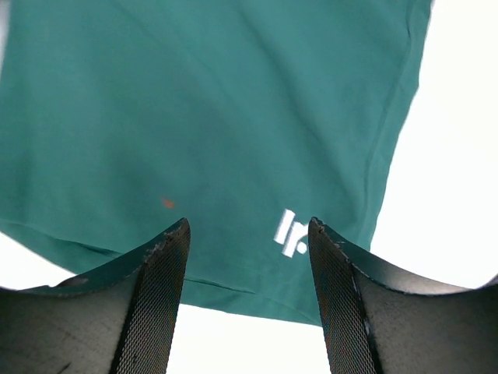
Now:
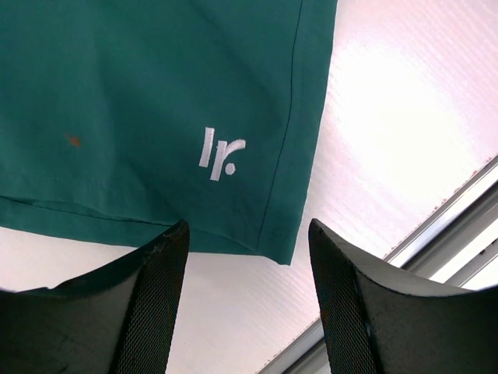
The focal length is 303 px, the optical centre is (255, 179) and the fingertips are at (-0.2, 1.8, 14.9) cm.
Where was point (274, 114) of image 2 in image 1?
[350, 210]
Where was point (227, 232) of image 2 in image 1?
[294, 302]
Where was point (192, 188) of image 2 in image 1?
[266, 259]
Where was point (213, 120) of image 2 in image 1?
[293, 204]
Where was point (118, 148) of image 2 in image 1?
[209, 217]
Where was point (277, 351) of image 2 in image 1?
out of view
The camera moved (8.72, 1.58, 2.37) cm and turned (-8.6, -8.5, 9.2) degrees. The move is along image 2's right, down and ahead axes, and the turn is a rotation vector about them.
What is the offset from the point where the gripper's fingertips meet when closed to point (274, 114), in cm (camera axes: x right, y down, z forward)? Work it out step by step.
Match in image 1: (350, 210)
Lens distortion: small
Without the rotation = (350, 210) rotated by (8.6, 8.5, -9.2) degrees = (402, 145)
Parallax in x = 402 - 274 = 128 px
Pixels from centre = 402 - 255 = 147 px
Depth = (focal length × move right - pixels from centre × move ahead) / parallax = (303 × 8.72 - 147 × 2.37) / 128 = (2642.16 - 348.39) / 128 = 2293.77 / 128 = 17.9 cm
Right of the camera = (x - centre x) × depth / focal length = (274 - 255) × 17.9 / 303 = 1.1 cm
Down from the camera = (y - centre y) × depth / focal length = (114 - 179) × 17.9 / 303 = -3.8 cm
Offset = (right, down, depth) - fingertips = (1.1, -3.8, 17.9) - (-0.2, 1.8, 14.9) = (1.3, -5.6, 3.0) cm
If I closed now, would that point be between the fingertips? no
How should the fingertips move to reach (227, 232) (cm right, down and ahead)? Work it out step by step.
Match in image 1: (294, 302)
Lens distortion: small
Without the rotation = (294, 302) rotated by (8.6, 8.5, -9.2) degrees = (353, 244)
Parallax in x = 353 - 227 = 126 px
Pixels from centre = 353 - 255 = 98 px
Depth = (focal length × move right - pixels from centre × move ahead) / parallax = (303 × 8.72 - 98 × 2.37) / 126 = (2642.16 - 232.26) / 126 = 2409.9 / 126 = 19.1 cm
Right of the camera = (x - centre x) × depth / focal length = (227 - 255) × 19.1 / 303 = -1.8 cm
Down from the camera = (y - centre y) × depth / focal length = (232 - 179) × 19.1 / 303 = 3.3 cm
Offset = (right, down, depth) - fingertips = (-1.8, 3.3, 19.1) - (-0.2, 1.8, 14.9) = (-1.6, 1.5, 4.2) cm
If I closed now, would that point be between the fingertips? no
